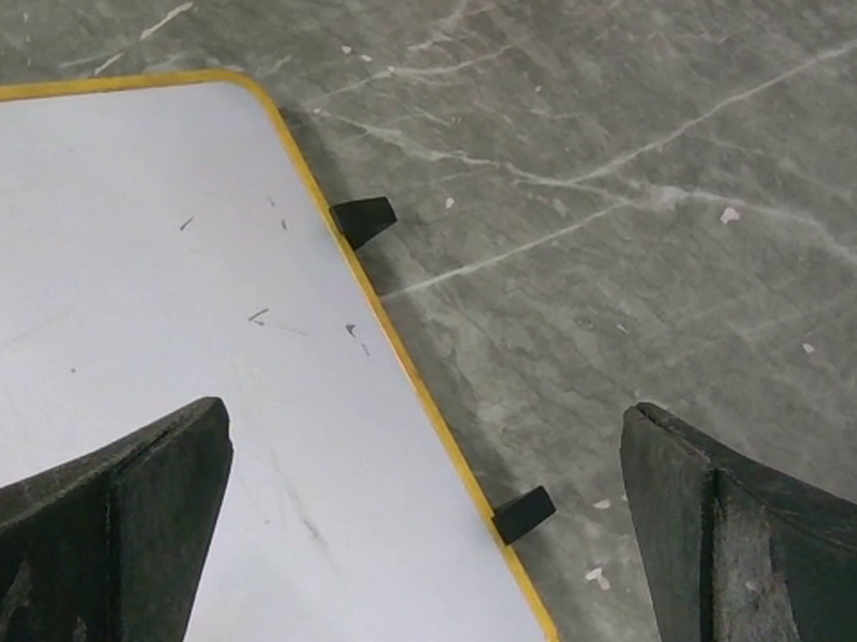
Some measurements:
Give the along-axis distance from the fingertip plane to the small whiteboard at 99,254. Estimated 9.7 cm.
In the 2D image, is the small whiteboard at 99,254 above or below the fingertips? The small whiteboard at 99,254 appears above the fingertips in the 2D image.
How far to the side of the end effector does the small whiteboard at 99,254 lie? About 12.3 cm to the left.
